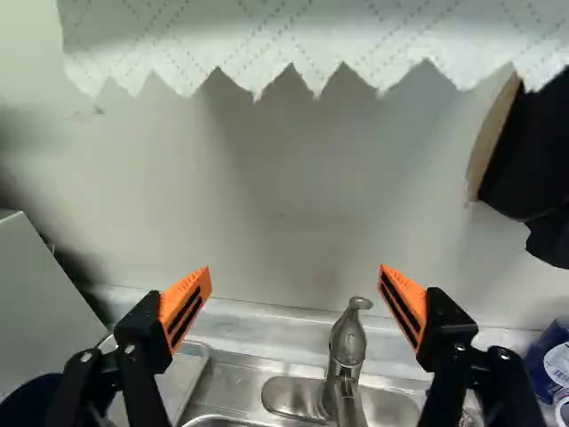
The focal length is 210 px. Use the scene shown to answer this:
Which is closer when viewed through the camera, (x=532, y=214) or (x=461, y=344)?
(x=461, y=344)

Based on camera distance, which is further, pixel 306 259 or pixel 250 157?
pixel 306 259

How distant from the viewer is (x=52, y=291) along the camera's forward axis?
345 millimetres

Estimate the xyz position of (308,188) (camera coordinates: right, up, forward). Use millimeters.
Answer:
(22, 46, 291)

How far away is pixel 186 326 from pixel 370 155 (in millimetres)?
252

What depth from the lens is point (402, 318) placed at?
0.141 m

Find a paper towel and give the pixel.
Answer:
(311, 32)

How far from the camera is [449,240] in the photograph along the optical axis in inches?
11.80

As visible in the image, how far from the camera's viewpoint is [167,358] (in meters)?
0.121

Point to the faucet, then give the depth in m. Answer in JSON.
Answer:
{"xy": [344, 356], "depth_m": 0.268}

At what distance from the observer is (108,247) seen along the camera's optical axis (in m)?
0.416

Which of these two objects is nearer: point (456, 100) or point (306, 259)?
point (456, 100)

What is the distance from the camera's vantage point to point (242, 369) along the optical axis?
41.1 cm

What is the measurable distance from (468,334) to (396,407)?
0.365m

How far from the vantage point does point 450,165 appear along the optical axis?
0.820 feet

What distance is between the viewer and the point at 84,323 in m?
0.397

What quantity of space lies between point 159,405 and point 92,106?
372 mm

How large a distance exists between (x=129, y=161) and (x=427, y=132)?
400 millimetres

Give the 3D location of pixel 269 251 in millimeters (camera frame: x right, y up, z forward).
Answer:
(-39, -50, 358)
